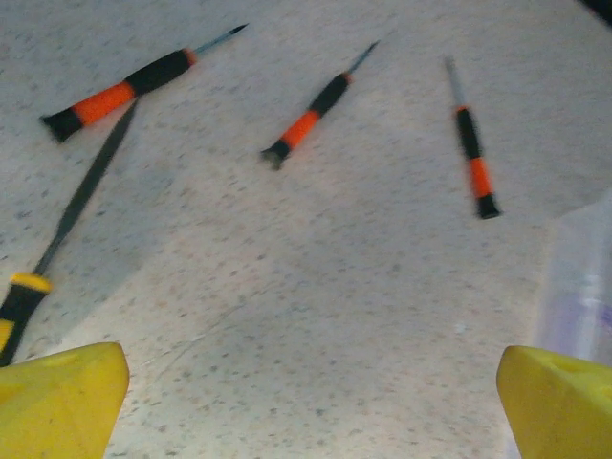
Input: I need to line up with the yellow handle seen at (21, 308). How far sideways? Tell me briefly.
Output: From here, 5.3 inches to the left.
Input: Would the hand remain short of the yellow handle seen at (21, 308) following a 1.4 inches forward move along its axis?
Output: yes
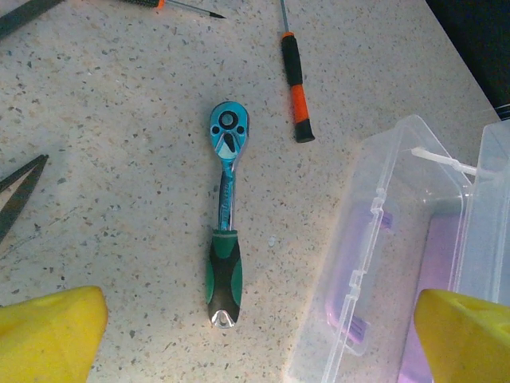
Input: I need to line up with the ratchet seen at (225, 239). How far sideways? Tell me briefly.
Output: From here, 0.9 inches to the left.
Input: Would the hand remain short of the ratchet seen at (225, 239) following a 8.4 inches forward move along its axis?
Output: no
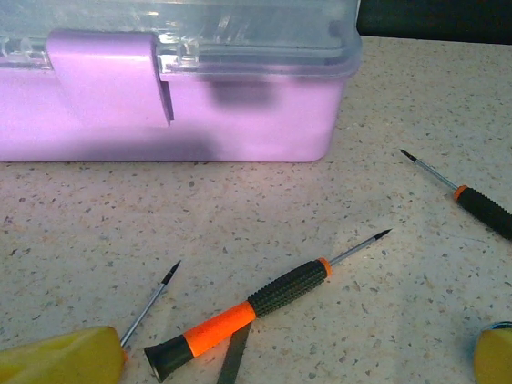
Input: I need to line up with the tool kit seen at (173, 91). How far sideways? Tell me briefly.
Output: From here, 2.7 inches to the left.
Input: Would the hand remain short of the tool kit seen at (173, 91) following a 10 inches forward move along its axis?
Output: no
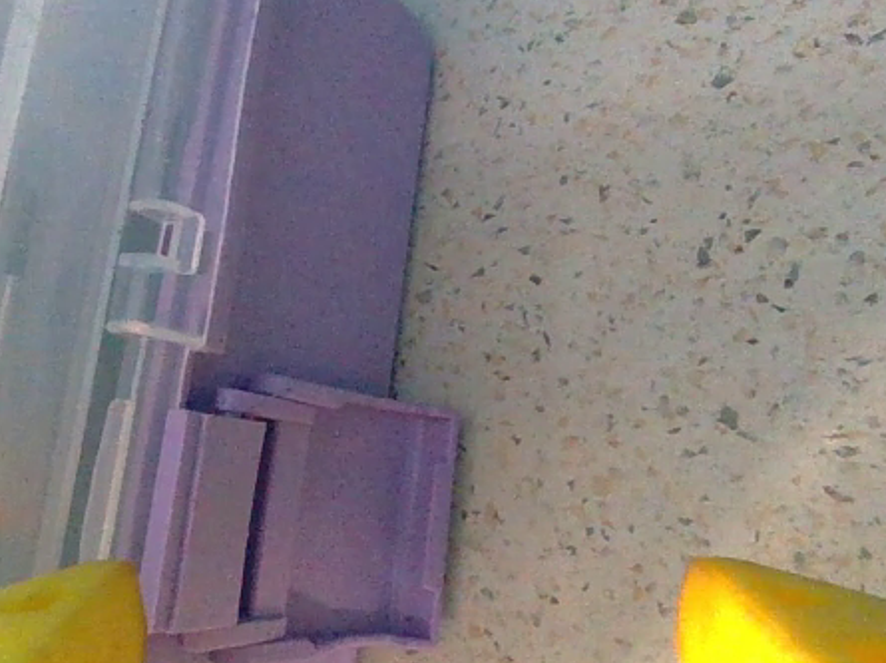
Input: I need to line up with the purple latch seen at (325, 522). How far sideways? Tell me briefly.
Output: From here, 0.6 inches to the left.
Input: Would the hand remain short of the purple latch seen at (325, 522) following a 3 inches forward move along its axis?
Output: no
